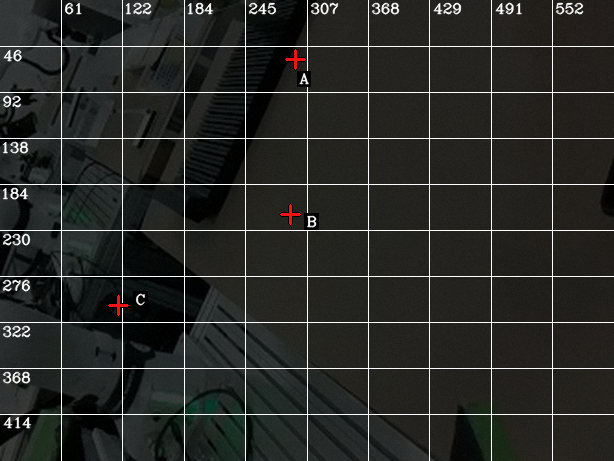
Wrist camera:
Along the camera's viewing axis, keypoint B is 74 cm out.
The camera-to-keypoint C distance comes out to 232 cm.
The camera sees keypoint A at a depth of 88 cm.
